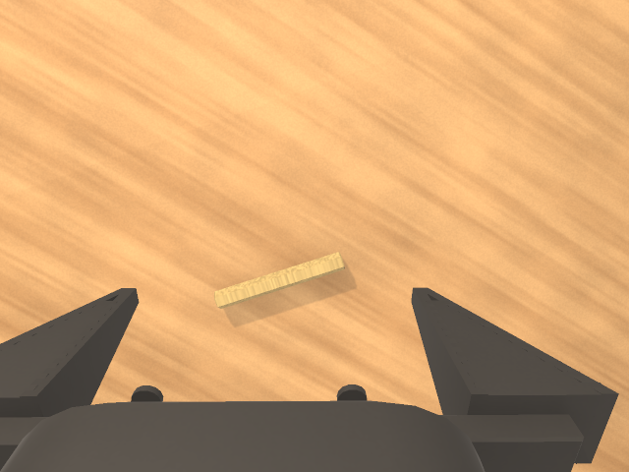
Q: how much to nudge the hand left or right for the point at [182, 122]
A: Roughly 4.1 centimetres left for the point at [182, 122].
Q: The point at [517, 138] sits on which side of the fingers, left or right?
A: The point at [517, 138]? right.
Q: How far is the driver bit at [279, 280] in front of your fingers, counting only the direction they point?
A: Roughly 4.7 centimetres.
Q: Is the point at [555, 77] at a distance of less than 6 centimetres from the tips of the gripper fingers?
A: no
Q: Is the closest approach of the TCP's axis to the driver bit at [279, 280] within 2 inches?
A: yes
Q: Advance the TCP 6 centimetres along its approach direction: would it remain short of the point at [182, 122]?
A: yes
